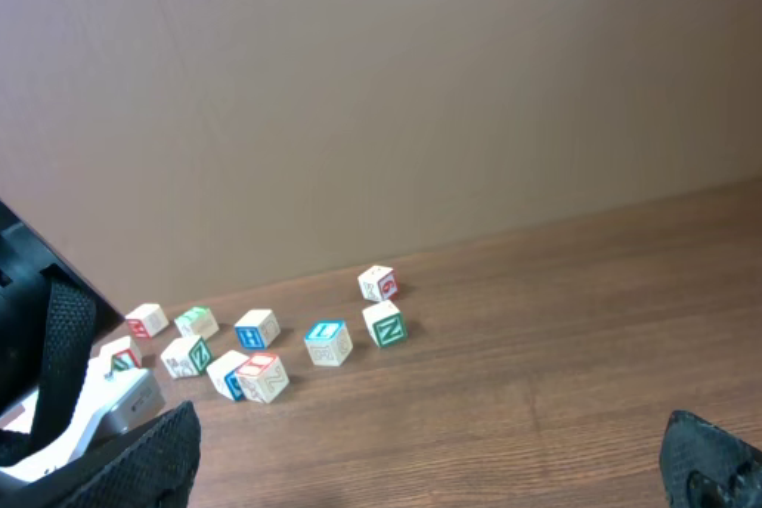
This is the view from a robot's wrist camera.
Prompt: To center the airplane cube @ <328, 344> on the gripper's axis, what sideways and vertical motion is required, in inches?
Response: 3.7 inches to the left, 7.2 inches down.

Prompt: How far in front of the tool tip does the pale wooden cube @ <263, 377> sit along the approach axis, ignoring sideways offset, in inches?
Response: Roughly 10.2 inches.

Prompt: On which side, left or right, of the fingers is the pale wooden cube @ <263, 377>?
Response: Left.

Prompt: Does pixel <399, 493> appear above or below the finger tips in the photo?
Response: Below.

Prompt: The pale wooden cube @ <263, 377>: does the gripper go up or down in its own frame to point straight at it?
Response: Down.

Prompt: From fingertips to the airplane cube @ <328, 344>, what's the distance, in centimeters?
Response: Roughly 35.6 centimeters.

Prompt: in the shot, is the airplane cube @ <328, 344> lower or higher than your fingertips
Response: Higher.

